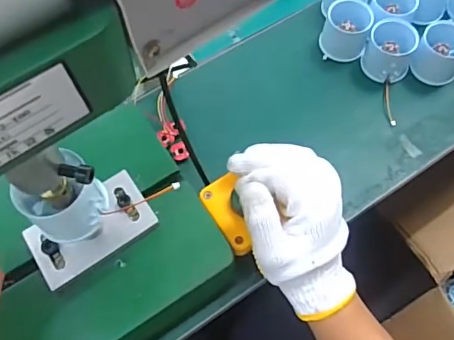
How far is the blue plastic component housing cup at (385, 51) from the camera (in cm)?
56.3
